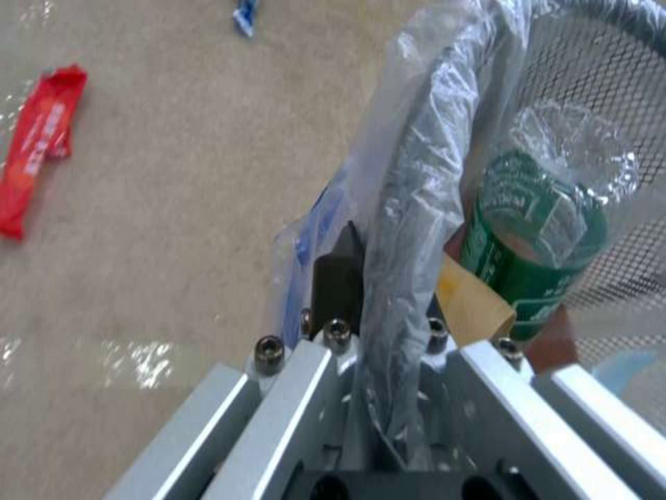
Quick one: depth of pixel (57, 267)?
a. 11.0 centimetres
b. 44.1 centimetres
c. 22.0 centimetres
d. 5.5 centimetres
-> b
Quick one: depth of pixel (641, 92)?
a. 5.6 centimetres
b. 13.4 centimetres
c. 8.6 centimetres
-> b
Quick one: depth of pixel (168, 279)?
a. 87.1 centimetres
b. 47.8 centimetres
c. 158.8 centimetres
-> b
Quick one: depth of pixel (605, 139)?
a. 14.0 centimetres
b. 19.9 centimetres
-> a
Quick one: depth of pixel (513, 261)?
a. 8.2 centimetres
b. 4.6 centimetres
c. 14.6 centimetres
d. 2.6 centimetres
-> c
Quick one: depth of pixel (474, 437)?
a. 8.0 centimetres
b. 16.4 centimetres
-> a
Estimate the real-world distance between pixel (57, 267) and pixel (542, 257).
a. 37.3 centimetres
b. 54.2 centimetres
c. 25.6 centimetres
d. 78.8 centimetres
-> b
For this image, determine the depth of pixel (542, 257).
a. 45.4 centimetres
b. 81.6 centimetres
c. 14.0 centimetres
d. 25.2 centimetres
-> c
